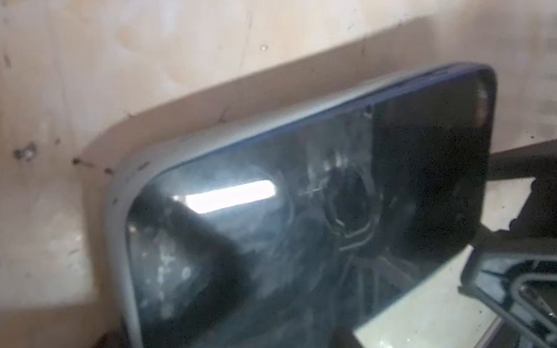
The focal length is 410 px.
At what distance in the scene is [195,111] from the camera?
3.87 inches

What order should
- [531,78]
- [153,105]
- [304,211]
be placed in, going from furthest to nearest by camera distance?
[531,78] → [304,211] → [153,105]

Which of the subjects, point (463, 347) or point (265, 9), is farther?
point (463, 347)

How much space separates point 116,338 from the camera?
0.305ft

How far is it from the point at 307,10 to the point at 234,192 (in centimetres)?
5.7

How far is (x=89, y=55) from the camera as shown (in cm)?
7.6

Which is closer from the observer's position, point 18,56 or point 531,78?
point 18,56

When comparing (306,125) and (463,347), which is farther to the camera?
(463,347)

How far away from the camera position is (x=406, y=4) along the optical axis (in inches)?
6.22

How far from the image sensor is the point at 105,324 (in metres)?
0.095

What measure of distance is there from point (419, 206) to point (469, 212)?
0.117 feet

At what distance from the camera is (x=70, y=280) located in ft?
0.281

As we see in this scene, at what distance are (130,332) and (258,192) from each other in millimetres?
40

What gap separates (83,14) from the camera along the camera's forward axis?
7.2 centimetres

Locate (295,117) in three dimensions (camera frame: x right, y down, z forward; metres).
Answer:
(0.004, -0.014, 0.105)

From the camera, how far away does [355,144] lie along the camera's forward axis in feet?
0.388

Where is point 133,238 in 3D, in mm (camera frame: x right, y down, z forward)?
(-30, 12, 83)

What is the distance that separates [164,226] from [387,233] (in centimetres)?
8.0

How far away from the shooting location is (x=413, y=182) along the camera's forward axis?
0.143 meters

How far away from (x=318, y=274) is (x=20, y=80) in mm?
90

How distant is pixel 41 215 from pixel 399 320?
0.623 ft

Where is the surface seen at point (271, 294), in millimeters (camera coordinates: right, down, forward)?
(-3, 29, 113)

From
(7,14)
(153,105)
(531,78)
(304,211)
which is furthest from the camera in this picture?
(531,78)
